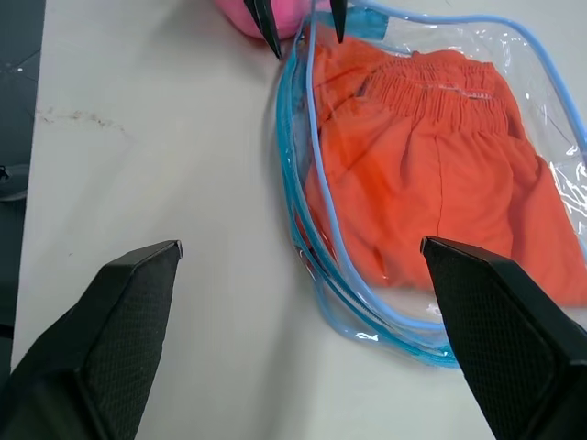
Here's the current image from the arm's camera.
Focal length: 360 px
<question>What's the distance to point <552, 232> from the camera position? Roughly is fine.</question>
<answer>21cm</answer>
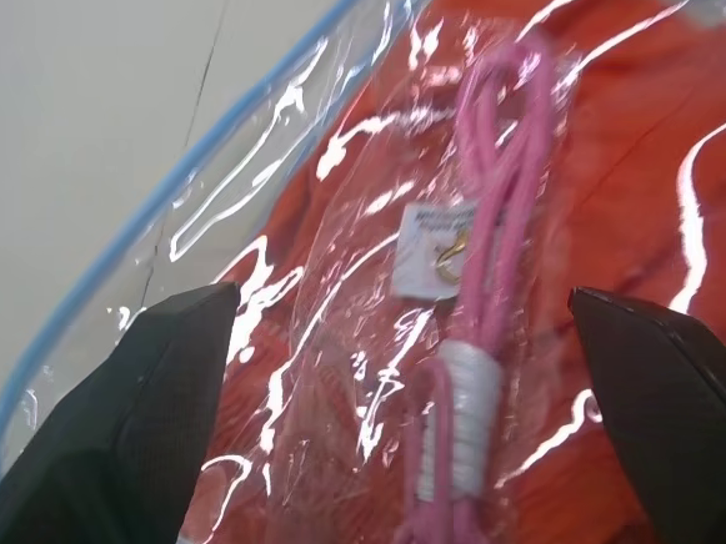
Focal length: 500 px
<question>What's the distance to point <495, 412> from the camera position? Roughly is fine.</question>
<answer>9cm</answer>
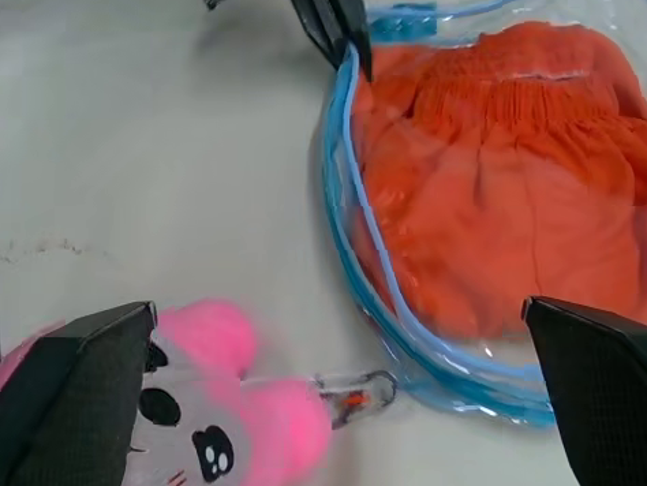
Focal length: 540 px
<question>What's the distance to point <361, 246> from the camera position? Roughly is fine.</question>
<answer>23cm</answer>
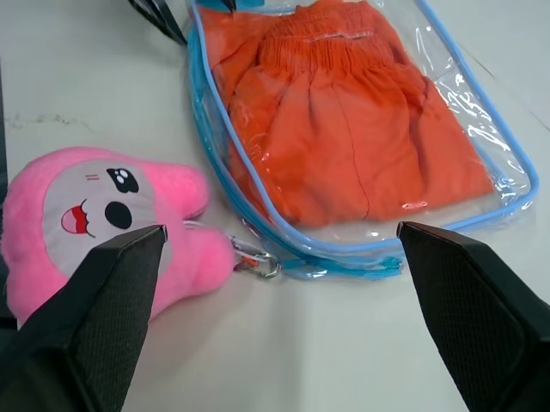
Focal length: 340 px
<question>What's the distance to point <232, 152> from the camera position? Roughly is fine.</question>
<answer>21cm</answer>
